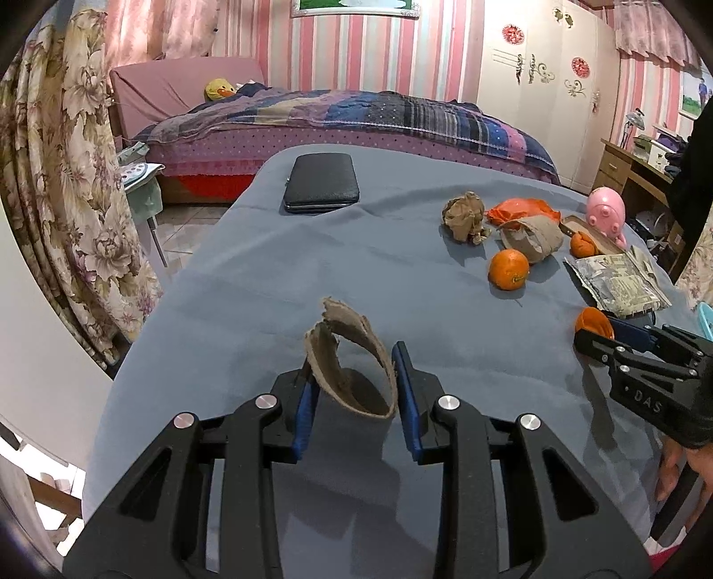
depth diff the spot at pixel column 406, row 198 - the table at column 268, row 276	9.7 centimetres
depth diff the spot at pixel column 175, row 355 - the spot at pixel column 302, row 382	5.6 centimetres
depth diff the spot at pixel column 317, row 53 - the spot at pixel column 561, row 343	199.8 centimetres
